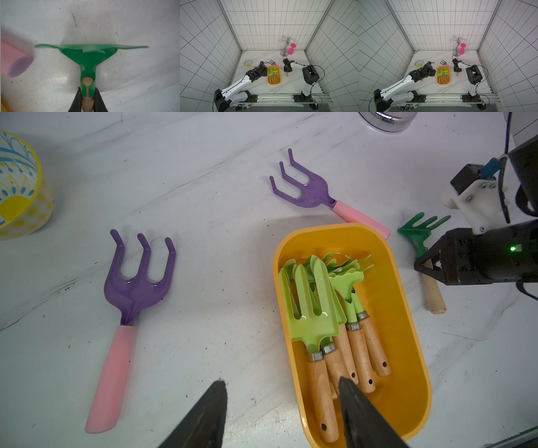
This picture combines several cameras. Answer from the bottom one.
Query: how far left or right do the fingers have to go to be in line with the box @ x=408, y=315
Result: Right by 6.4in
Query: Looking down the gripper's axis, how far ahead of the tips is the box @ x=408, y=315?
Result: 4.9in
